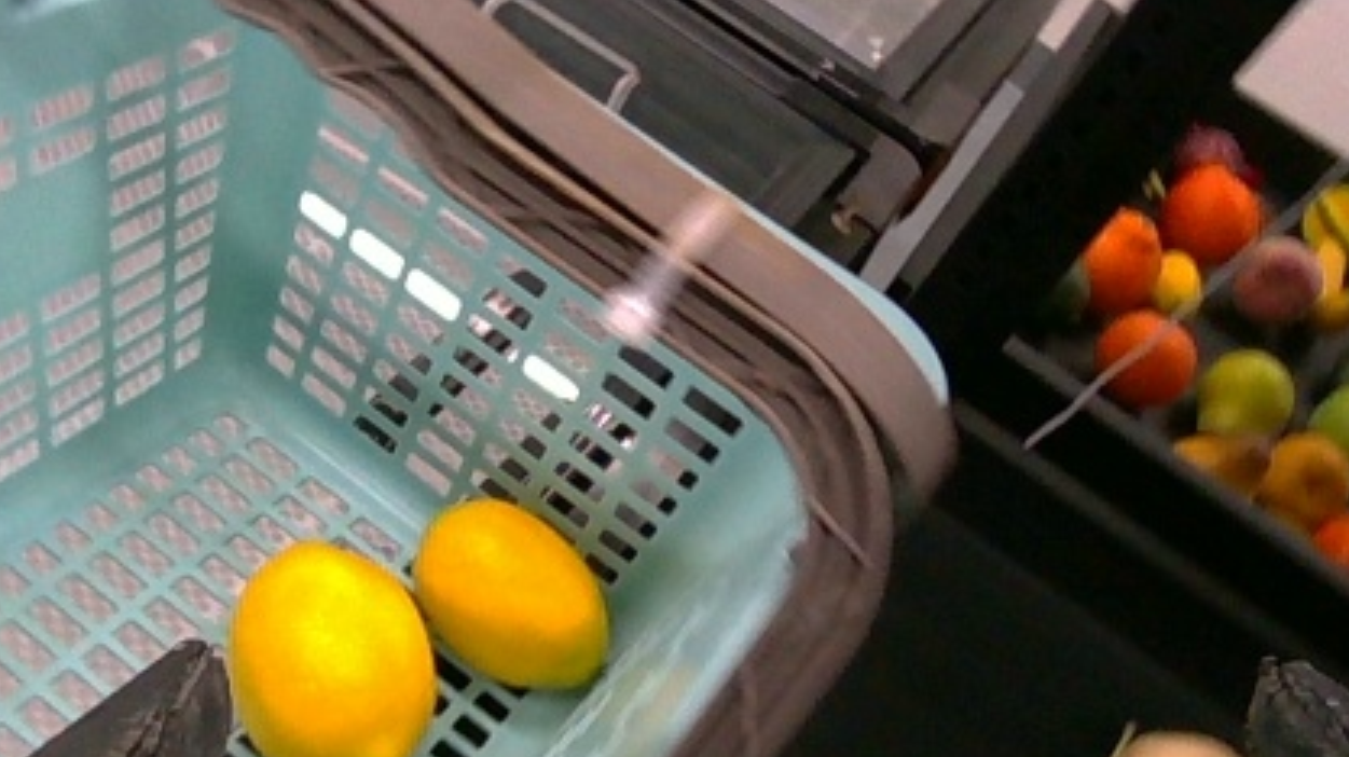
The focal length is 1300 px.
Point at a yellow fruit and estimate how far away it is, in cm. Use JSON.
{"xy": [509, 596], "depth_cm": 47.1}
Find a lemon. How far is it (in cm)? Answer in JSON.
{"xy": [328, 655], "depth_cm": 42.8}
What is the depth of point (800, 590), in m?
0.206
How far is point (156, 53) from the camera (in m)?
0.399
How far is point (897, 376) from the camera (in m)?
0.199
